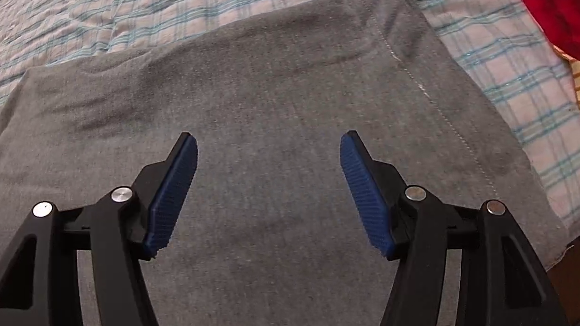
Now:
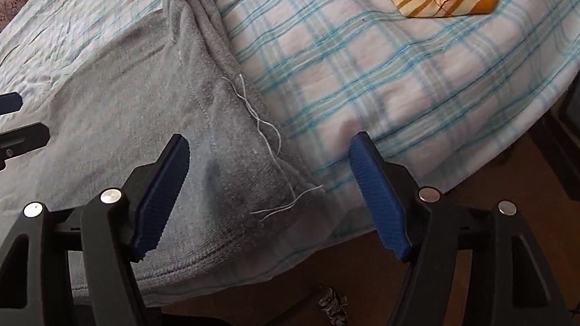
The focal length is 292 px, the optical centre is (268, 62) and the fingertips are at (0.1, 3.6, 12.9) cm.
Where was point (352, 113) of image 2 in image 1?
[564, 189]
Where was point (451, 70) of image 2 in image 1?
out of view
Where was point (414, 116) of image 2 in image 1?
out of view
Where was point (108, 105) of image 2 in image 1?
[278, 116]
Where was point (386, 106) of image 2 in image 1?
[579, 186]
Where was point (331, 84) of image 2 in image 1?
[549, 159]
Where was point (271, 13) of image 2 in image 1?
[491, 66]
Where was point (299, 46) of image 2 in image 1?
[528, 117]
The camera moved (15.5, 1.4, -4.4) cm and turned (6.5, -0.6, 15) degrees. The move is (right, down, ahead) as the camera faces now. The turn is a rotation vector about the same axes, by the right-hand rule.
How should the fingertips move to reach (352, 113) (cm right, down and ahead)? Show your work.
Match in image 1: (564, 189)
Lens distortion: too large to triangulate
Depth by eye ≈ 12.7 cm
Right of the camera ≈ 3.8 cm
Down from the camera ≈ 2.3 cm
Offset = (right, down, depth) - fingertips = (3.8, 2.3, 12.7) - (0.1, 3.6, 12.9) = (3.7, -1.3, -0.2) cm
Between the fingers? maybe
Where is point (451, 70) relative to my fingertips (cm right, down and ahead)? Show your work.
Match in image 1: out of view, so can't triangulate
Depth by eye ≈ 11.4 cm
Right of the camera ≈ 8.3 cm
Down from the camera ≈ 0.4 cm
Offset = (right, down, depth) - fingertips = (8.3, 0.4, 11.4) - (0.1, 3.6, 12.9) = (8.2, -3.2, -1.5) cm
Between the fingers? no
